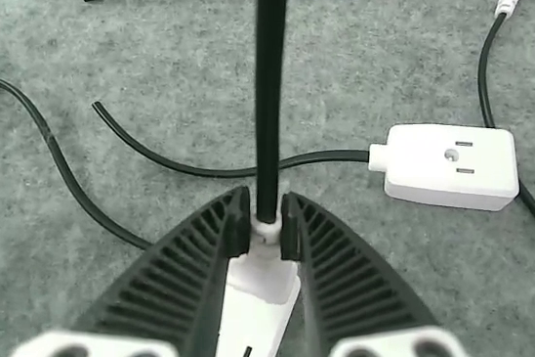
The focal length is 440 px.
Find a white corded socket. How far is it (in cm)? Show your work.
Pixel: (460, 166)
Edges: (369, 159), (516, 171)
Span in the image = √((516 − 369)² + (171 − 159)²) = 147 px
True span ≈ 5.7 cm
Depth = focal length × true span ÷ span in the image = 440 × 5.7 ÷ 147 = 17.1 cm
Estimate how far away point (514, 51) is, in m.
0.23
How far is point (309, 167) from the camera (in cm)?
19.9
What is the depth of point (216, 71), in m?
0.22
